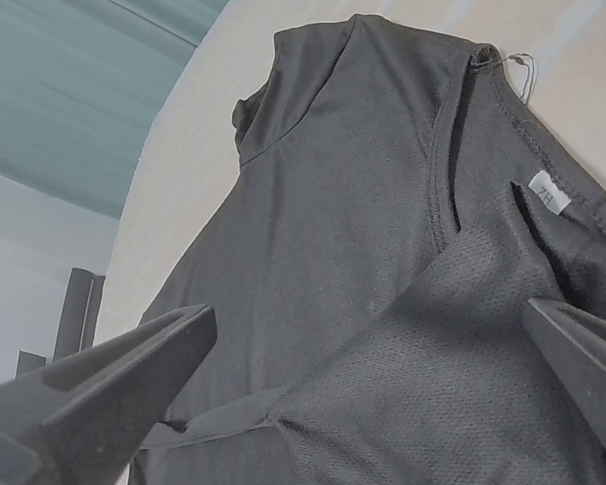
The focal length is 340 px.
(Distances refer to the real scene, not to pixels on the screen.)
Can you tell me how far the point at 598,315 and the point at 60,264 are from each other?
9.182 ft

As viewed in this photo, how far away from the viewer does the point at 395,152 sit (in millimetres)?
178

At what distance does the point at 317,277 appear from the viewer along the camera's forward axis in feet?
0.692

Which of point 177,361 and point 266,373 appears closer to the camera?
point 177,361

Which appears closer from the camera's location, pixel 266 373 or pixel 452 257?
pixel 452 257

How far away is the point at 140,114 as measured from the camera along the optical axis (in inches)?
71.59

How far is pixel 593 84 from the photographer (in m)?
0.093

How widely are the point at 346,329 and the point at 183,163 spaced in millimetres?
529

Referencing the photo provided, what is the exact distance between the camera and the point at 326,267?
0.679ft

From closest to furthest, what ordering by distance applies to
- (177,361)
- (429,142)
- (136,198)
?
(177,361) → (429,142) → (136,198)

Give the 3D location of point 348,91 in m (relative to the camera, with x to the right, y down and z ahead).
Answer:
(0.031, -0.107, 0.225)

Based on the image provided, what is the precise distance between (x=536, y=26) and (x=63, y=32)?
2058mm

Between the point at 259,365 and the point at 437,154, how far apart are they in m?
0.183

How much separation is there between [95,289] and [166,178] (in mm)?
1963

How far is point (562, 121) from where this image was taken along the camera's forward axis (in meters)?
0.105

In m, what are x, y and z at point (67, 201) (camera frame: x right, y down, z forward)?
(-1.842, -0.212, 2.413)

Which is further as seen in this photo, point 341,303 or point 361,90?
point 361,90

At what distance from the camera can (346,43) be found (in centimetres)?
23.5

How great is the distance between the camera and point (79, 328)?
2076 millimetres

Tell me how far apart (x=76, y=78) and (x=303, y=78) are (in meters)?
1.953

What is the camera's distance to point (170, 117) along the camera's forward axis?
3.235 ft

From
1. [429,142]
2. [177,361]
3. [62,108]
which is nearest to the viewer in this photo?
[177,361]

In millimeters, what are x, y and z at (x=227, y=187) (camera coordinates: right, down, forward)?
(-86, -59, 379)
